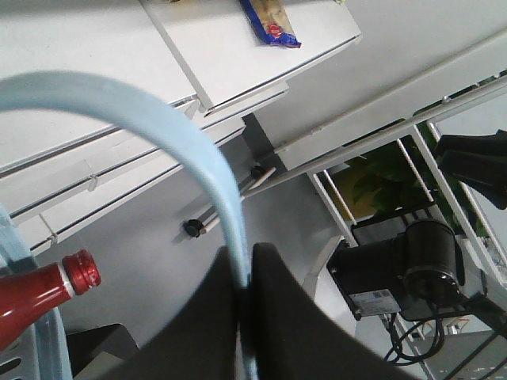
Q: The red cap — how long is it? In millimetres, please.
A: 26
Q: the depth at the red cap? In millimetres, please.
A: 276
